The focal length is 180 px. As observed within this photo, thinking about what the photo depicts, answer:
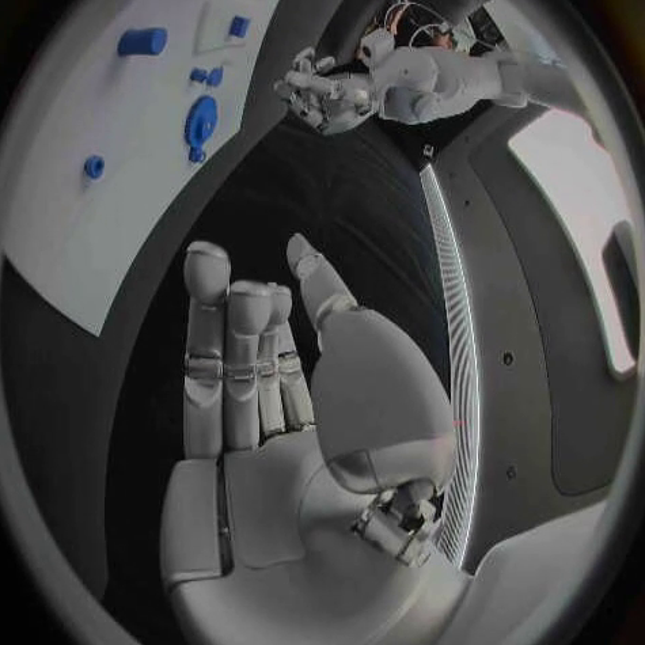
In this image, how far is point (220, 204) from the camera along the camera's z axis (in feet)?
2.041

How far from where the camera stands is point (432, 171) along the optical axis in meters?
1.774

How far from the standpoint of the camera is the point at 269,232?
0.712 metres

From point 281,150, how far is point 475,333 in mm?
1662

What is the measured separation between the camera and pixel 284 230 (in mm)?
751

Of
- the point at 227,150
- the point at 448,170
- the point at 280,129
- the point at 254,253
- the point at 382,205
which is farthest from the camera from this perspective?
the point at 448,170

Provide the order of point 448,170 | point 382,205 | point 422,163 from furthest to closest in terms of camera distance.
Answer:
point 422,163
point 448,170
point 382,205

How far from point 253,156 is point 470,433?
6.325ft

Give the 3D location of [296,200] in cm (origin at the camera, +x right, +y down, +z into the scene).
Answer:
(-12.3, -48.0, 81.8)

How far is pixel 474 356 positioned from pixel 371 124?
7.102 feet

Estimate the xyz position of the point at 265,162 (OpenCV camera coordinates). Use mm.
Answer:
(-284, -654, 769)

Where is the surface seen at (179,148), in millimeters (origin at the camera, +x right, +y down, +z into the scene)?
(-173, -172, 143)

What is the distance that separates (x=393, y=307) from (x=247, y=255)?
31.34 inches

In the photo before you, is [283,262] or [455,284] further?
[455,284]

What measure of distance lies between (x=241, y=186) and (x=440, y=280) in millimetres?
1673

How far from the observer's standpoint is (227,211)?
0.633 m

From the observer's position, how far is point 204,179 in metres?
0.257

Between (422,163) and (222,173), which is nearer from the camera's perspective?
(222,173)

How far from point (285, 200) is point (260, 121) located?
17.28 inches

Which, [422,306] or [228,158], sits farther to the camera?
[422,306]

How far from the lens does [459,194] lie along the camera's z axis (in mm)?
1407

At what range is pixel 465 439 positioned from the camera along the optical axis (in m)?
0.985

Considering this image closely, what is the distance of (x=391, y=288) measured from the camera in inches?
41.09
